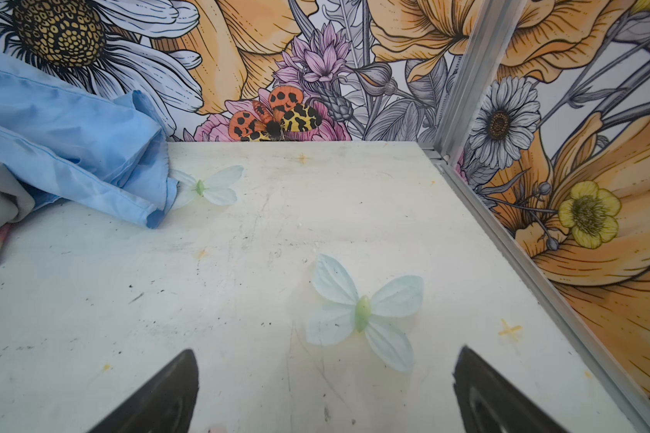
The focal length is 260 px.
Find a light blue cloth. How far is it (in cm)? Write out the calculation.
Position in the image: (77, 144)
Opposite edges: (45, 203), (78, 88)
Size in pixels = sqrt((78 - 45)**2 + (203 - 88)**2) = 120 px
Actual size ~ 13.4 cm
Depth = focal length * actual size / size in pixels = 260 * 13.4 / 120 = 29.0 cm
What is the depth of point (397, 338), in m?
0.21
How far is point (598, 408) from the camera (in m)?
0.18
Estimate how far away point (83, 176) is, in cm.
22.8
